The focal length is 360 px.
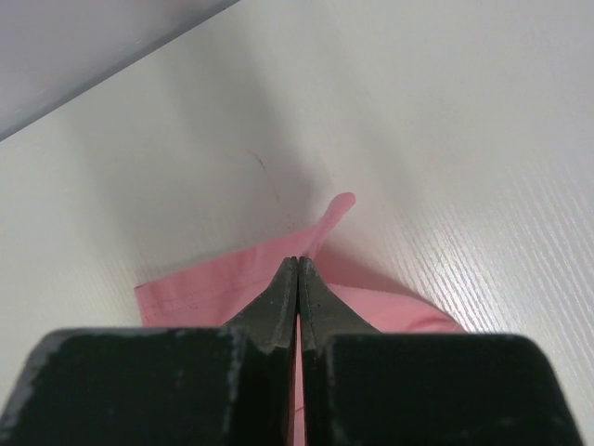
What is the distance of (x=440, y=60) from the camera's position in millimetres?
207

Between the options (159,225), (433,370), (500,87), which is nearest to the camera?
(433,370)

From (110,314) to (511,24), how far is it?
12.09 inches

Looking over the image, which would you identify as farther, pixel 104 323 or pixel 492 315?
pixel 104 323

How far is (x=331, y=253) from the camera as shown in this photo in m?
0.222

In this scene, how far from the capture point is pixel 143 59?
228mm

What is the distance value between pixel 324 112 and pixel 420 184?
71 mm

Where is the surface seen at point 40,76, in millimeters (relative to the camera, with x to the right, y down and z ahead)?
(-152, -86, 208)

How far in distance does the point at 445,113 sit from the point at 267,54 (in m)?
0.111

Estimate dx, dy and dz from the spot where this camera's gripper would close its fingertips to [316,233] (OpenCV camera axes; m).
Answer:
(0.010, -0.012, 0.073)

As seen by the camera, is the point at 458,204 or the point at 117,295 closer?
the point at 458,204

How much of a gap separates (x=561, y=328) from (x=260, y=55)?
0.240m

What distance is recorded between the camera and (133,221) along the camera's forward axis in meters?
0.240

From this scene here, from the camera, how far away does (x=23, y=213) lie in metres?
0.250

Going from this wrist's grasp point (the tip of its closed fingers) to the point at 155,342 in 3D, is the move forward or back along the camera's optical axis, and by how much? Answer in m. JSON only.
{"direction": "back", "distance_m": 0.116}

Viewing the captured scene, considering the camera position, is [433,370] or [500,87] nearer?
[433,370]

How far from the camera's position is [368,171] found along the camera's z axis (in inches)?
8.50

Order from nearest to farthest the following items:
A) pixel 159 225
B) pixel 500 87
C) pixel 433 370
pixel 433 370 < pixel 500 87 < pixel 159 225

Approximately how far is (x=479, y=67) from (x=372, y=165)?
0.267 ft

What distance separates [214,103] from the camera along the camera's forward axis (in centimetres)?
22.6

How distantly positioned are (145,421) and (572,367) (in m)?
0.257

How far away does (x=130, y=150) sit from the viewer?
236mm

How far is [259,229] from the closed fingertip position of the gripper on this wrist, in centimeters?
8.4

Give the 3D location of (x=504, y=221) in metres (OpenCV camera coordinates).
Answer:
(0.118, -0.002, 0.209)

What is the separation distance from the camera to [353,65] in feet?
0.699

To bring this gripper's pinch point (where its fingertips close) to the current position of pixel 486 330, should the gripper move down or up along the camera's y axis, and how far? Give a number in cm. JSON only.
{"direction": "down", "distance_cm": 4.6}

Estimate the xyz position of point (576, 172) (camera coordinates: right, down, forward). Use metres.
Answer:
(0.156, -0.030, 0.203)
